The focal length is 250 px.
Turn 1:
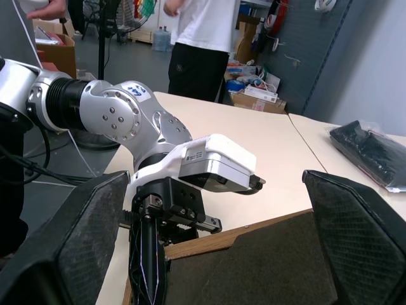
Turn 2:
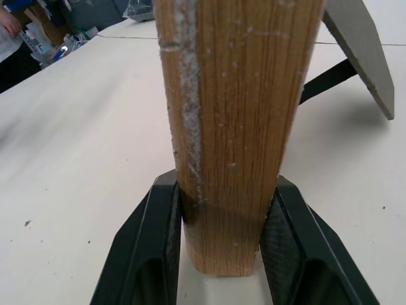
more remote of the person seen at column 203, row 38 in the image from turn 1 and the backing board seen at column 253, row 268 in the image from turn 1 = The person.
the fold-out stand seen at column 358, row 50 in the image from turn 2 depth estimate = 9.6 centimetres.
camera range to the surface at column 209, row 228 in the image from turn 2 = 7.9 centimetres.
